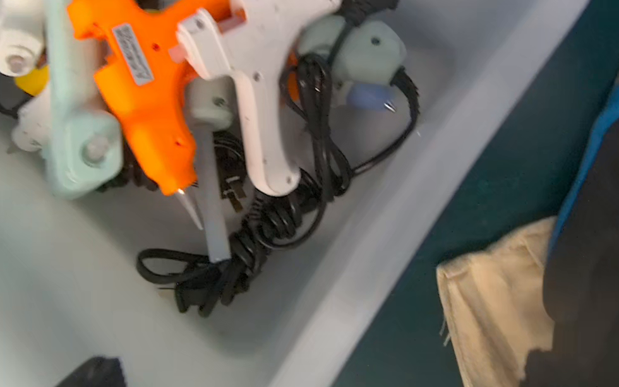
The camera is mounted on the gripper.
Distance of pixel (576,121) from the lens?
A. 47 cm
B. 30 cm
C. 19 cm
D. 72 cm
B. 30 cm

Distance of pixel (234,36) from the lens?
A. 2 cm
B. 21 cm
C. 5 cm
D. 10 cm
B. 21 cm

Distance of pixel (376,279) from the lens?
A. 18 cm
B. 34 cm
A. 18 cm

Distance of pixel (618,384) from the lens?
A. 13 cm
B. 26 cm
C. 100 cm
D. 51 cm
B. 26 cm

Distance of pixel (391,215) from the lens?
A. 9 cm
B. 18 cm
B. 18 cm

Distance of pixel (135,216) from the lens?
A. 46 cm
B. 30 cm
B. 30 cm

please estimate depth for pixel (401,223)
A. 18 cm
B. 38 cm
A. 18 cm

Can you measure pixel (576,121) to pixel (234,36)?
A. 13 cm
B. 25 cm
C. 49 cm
B. 25 cm

